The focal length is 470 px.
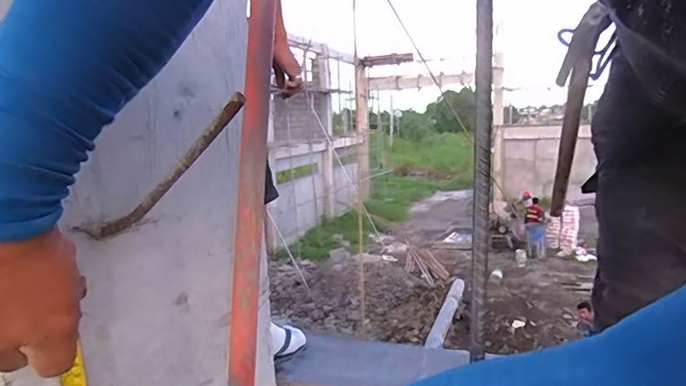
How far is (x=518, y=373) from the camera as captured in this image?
0.684ft

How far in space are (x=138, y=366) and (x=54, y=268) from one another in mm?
237

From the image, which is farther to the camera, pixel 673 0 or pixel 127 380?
pixel 127 380

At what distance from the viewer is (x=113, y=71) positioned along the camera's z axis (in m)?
0.28

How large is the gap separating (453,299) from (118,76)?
61.30 inches

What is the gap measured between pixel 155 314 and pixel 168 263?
0.05 m

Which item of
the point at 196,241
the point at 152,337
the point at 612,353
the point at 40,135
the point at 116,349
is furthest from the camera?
the point at 196,241

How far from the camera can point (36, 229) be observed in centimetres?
25.1

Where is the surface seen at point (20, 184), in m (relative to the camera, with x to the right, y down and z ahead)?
(-0.160, -0.004, 0.236)

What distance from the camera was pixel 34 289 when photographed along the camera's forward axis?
0.26 metres

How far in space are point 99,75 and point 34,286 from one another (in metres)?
0.12

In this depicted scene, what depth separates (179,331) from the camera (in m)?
0.52

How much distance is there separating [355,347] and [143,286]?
86.7 cm

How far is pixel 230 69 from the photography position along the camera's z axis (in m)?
0.60

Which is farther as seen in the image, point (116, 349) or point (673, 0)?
point (116, 349)

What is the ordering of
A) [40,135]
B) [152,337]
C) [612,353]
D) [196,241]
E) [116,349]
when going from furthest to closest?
[196,241], [152,337], [116,349], [40,135], [612,353]

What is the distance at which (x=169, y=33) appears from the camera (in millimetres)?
299

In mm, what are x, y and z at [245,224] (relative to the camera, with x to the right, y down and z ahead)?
(-92, 30, 446)

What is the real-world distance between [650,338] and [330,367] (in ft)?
3.40

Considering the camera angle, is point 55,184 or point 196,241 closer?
point 55,184

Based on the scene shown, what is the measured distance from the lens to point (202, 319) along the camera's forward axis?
0.56 meters

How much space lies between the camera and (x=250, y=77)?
45.3 cm

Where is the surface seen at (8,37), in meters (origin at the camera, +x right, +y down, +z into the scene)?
(-0.178, -0.083, 0.253)
